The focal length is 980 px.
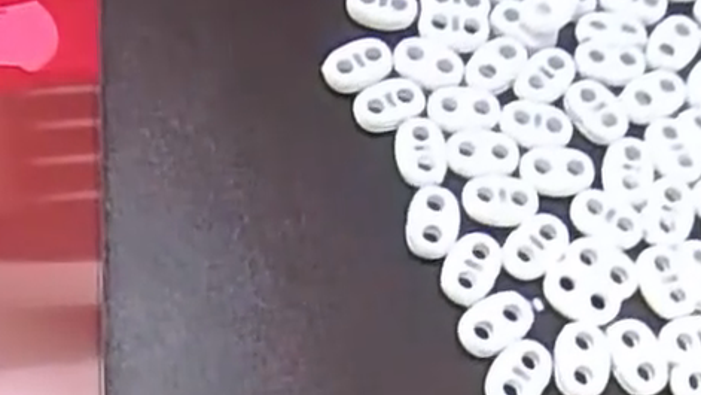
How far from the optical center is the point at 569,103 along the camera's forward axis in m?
0.312

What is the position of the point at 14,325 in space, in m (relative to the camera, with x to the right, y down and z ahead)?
(-0.383, 0.146, 1.095)

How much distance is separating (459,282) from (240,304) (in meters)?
0.063

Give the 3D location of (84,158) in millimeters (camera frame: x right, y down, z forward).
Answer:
(-307, -43, 1131)

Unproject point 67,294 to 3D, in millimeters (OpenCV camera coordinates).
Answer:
(-312, 107, 1067)

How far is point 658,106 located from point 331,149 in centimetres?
10.4

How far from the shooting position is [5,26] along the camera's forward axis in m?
0.754

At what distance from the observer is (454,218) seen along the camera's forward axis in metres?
0.290

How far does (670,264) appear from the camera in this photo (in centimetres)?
29.1

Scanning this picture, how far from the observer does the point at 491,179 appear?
296 mm

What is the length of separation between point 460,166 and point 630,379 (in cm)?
7.9

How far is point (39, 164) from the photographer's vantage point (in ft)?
3.727

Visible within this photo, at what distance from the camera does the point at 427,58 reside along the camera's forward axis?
31.1 cm

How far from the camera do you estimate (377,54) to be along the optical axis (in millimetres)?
310

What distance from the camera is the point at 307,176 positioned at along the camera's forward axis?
29.7 cm

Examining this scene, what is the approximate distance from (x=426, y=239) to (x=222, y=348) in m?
0.067

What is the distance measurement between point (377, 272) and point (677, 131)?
0.346 ft

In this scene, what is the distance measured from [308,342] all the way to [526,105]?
0.332 feet
